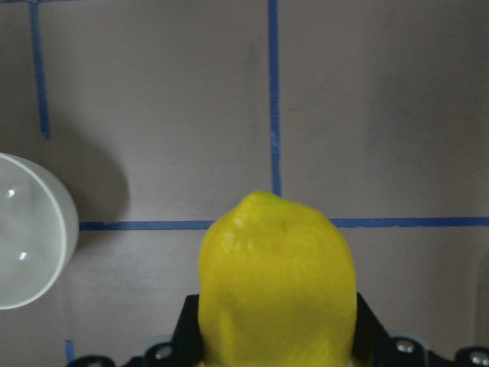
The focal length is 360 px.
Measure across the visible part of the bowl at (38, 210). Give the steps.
True span ≈ 12.2 cm
Opposite edges: (39, 165), (39, 297)
Span in pixels = 297 - 165 = 132 px
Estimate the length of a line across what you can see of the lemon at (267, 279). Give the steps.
True span ≈ 5.7 cm
Opposite edges: (199, 279), (354, 279)
Span in pixels = 354 - 199 = 155 px
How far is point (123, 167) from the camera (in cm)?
37.9
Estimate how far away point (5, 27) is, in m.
0.363
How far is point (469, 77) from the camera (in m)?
0.347
